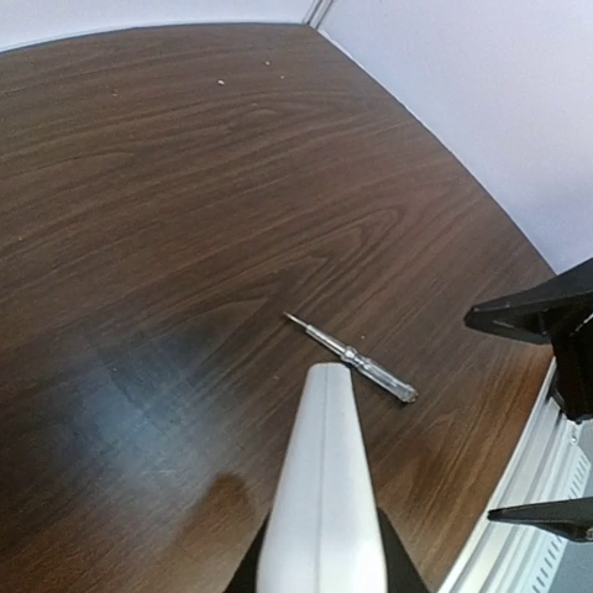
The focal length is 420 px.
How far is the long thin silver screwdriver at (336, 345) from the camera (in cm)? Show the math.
Real size ≈ 12.9 cm
Edge pixels: (287, 312), (415, 399)
Size in pixels = √((415 − 287)² + (399 − 312)²) = 155 px
Distance from the camera = focal length × real size / size in pixels = 420 × 12.9 / 155 = 35.0 cm
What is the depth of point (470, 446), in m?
0.356
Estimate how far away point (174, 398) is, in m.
0.260
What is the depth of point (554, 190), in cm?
59.9
